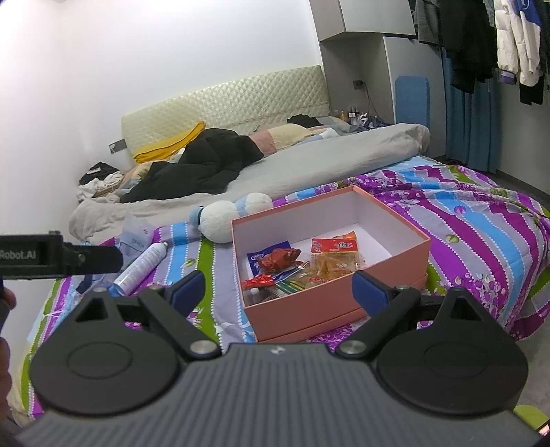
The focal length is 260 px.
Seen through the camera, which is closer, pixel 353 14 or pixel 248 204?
pixel 248 204

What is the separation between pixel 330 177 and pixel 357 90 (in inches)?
67.03

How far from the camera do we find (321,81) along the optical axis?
206.1cm

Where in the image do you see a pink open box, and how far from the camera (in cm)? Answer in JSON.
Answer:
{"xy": [303, 309], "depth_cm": 37.8}

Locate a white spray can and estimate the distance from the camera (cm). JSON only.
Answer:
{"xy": [141, 265], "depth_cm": 65.5}

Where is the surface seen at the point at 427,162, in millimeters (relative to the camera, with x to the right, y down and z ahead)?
(660, -224, 990)

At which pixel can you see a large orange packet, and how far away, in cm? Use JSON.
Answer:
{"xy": [335, 258], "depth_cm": 51.5}

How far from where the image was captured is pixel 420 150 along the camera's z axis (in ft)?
3.588

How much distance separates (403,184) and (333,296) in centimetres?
55.0

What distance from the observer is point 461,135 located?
1976 millimetres

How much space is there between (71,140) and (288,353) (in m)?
2.435

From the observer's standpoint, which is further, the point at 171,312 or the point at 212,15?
the point at 212,15

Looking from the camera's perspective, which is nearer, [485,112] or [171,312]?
[171,312]

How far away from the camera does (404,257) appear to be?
1.271 feet

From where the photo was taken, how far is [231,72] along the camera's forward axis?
1.934 metres

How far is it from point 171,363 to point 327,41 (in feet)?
8.201

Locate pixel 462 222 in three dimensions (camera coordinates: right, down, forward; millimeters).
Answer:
(494, 25, 561)

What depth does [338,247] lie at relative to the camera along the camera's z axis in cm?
55.3

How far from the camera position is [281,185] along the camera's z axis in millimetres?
897

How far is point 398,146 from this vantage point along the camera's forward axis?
1.044m

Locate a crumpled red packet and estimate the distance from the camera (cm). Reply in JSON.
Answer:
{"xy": [278, 260], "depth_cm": 52.2}
